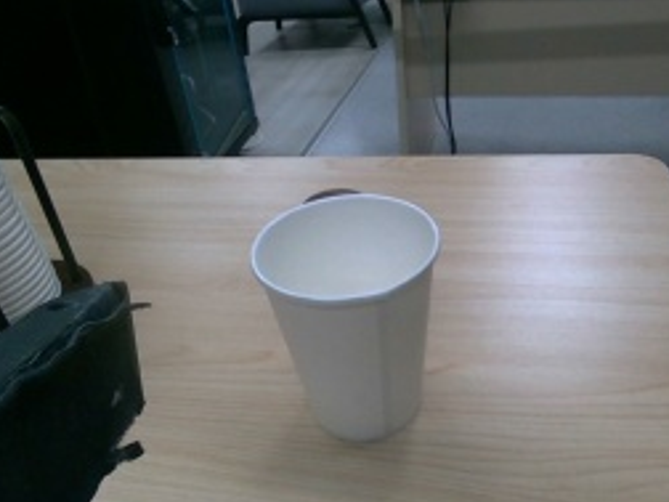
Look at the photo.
Operator: How about the single white paper cup near (349, 314), does it exceed 100 millimeters across? (yes/no)
Robot: no
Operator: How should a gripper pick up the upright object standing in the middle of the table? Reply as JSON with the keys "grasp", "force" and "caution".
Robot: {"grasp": "close around the sides, below the rim", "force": "light", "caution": "squeezing too hard could crush the thin wall"}
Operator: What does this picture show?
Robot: A white paper cup stands on a light wood-grain table, with a dark object and some ribbed white material at the left edge and a floor and furniture legs in the background.
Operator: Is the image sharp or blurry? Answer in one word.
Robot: Blurry
